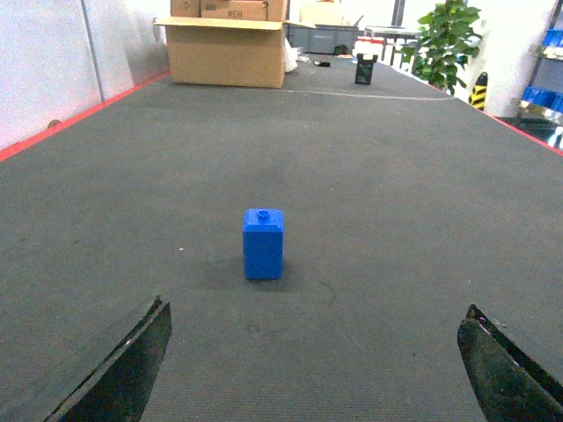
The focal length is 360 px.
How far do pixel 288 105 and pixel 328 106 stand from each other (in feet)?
0.461

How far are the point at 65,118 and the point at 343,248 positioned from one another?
36.10 inches

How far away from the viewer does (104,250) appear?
0.465 metres

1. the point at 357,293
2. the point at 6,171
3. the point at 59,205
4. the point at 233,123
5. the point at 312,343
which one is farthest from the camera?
the point at 233,123

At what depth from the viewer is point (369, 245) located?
498 mm

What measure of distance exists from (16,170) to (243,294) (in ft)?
1.900

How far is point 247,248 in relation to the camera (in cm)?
40.3

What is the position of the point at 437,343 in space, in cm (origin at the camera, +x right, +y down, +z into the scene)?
(14.8, 12.4, 35.4)

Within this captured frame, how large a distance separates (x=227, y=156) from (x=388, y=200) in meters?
0.362

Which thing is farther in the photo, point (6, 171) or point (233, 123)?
point (233, 123)

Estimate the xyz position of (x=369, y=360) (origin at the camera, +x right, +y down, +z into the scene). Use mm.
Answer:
(75, 133, 334)

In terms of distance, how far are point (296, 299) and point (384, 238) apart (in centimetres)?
18.6

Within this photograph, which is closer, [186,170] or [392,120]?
[186,170]

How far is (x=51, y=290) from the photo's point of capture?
39.8 cm

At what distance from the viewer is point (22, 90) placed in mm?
830

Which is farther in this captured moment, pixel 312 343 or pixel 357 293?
pixel 357 293

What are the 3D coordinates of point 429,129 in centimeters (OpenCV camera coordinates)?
(41.0, -26.5, 103.8)

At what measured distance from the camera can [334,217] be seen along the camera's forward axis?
1.855 ft

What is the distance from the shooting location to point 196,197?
1.983 feet

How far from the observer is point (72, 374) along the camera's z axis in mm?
68

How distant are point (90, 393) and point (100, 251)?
17.69 inches

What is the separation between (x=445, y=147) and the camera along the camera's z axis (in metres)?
0.906

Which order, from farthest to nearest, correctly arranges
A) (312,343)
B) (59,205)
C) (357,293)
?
(59,205)
(357,293)
(312,343)
